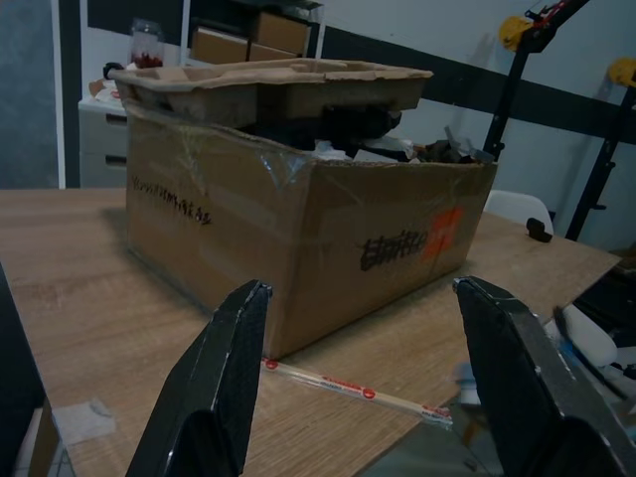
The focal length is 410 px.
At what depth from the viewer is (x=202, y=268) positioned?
389 mm

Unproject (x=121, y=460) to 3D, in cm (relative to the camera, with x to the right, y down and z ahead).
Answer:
(-11.6, 12.7, 22.6)

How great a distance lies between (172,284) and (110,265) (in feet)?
0.245

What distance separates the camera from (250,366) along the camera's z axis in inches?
3.49

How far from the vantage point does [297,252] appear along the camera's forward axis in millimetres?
326

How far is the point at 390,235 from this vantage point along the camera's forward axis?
0.433 metres

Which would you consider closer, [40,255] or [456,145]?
[40,255]

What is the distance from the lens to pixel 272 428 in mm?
268

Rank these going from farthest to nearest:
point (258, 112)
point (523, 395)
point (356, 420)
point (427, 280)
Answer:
point (427, 280), point (258, 112), point (356, 420), point (523, 395)

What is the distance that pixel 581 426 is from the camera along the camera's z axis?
0.063 m

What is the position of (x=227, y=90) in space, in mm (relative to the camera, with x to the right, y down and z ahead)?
(-92, -136, 372)

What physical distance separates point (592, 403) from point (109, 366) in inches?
12.41

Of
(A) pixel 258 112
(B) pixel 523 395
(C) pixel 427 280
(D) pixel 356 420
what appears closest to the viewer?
(B) pixel 523 395

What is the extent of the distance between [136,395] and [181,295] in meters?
0.144

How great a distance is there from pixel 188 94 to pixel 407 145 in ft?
1.097

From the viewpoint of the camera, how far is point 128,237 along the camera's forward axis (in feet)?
1.547

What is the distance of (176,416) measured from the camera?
0.213ft

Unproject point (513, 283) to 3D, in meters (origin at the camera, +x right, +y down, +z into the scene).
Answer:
(0.290, 0.072, 0.622)

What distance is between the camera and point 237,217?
1.144 feet

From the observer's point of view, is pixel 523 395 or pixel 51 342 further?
pixel 51 342

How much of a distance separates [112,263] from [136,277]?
41 mm

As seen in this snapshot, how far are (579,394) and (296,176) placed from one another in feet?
0.849
